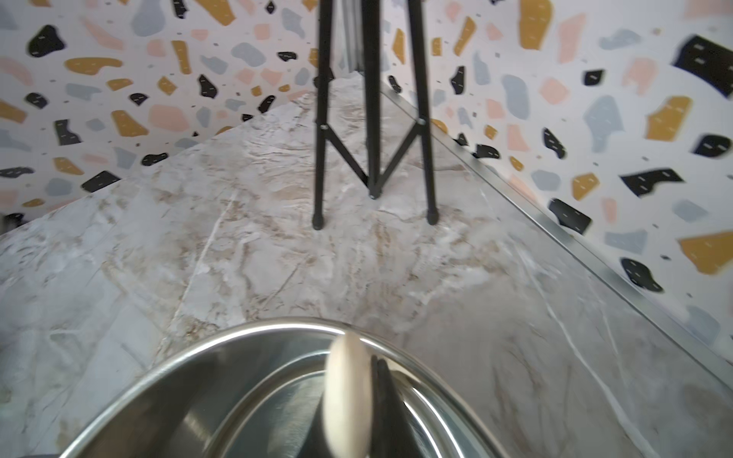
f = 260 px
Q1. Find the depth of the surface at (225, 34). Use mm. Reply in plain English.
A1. I'd estimate 456 mm.

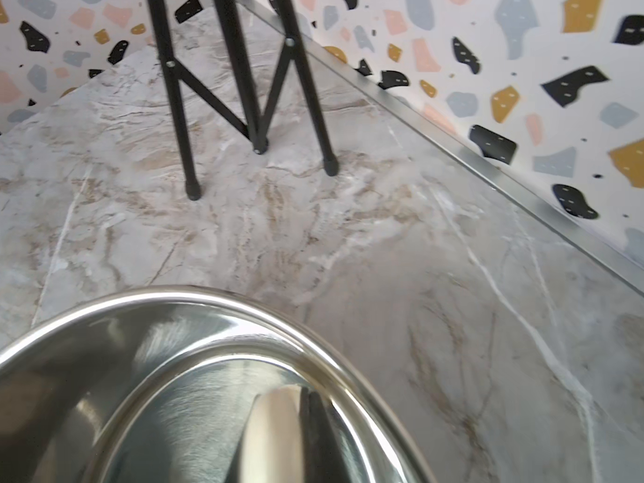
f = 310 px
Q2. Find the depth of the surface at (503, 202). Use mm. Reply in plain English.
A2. I'd estimate 367 mm.

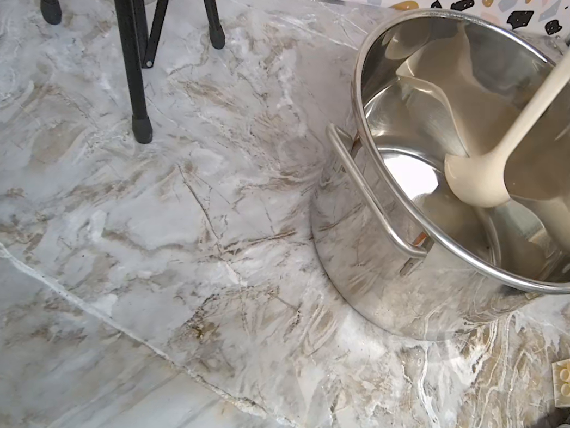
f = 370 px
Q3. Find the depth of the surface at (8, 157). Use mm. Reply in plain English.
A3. I'd estimate 379 mm.

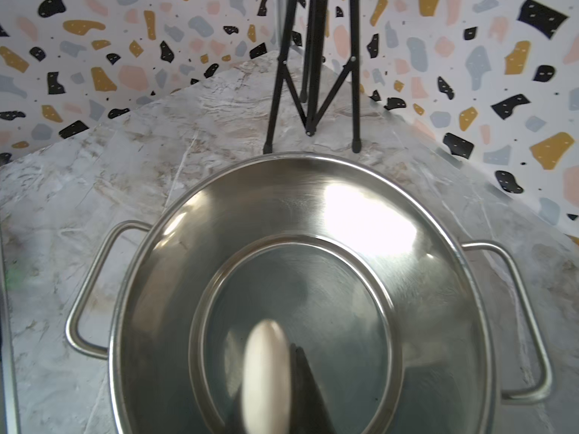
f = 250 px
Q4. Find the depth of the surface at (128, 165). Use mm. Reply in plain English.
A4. I'd estimate 468 mm.

